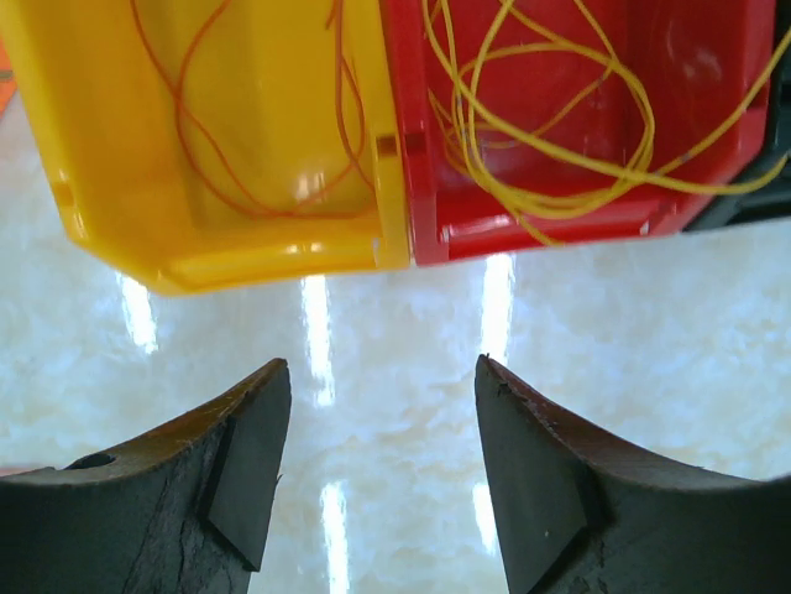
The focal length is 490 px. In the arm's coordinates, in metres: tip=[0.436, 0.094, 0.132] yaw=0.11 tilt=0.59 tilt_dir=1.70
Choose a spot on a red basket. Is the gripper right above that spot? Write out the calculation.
Red basket: pixel (698, 52)
Going straight down, the gripper lands at: (387, 279)
Gap right in the picture ≈ 0.104 m
Gap up in the picture ≈ 0.097 m
Picture right, in the arm's axes = (cos(yaw), sin(yaw)) = (cos(0.11), sin(0.11)) = (0.994, 0.110)
Picture up, in the arm's axes = (-sin(yaw), cos(yaw)) = (-0.110, 0.994)
Move = gap right × picture right + gap up × picture up = 0.104 × (0.994, 0.110) + 0.097 × (-0.110, 0.994) = (0.093, 0.108) m
Target = tip + move = (0.436, 0.094) + (0.093, 0.108) = (0.529, 0.202) m
Length of the move = √(0.093² + 0.108²) = 0.143 m
Lined up (within 0.02 m)? 0.143 ≥ 0.02, so no
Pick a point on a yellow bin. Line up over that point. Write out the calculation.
Yellow bin: pixel (218, 139)
Going straight down, the gripper lands at: (387, 279)
Gap right in the picture ≈ -0.083 m
Gap up in the picture ≈ 0.070 m
Picture right, in the arm's axes = (cos(yaw), sin(yaw)) = (cos(0.11), sin(0.11)) = (0.994, 0.110)
Picture up, in the arm's axes = (-sin(yaw), cos(yaw)) = (-0.110, 0.994)
Move = gap right × picture right + gap up × picture up = -0.083 × (0.994, 0.110) + 0.070 × (-0.110, 0.994) = (-0.090, 0.060) m
Target = tip + move = (0.436, 0.094) + (-0.090, 0.060) = (0.346, 0.154) m
Length of the move = √((-0.090)² + 0.060²) = 0.108 m
Lined up to begin with (within 0.02 m)? 0.108 ≥ 0.02, so no
